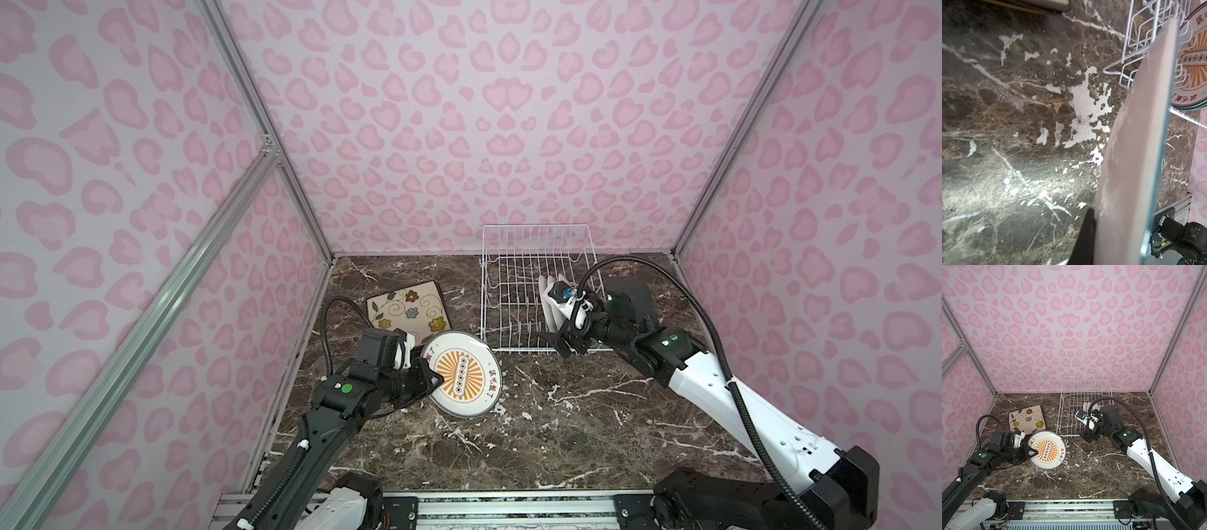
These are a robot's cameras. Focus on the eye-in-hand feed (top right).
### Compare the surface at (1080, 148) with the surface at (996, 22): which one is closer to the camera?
The surface at (996, 22).

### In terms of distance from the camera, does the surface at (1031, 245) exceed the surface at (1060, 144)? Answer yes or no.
No.

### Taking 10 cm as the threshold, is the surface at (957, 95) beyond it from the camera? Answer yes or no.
Yes.

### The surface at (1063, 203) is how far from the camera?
Approximately 25.7 cm.

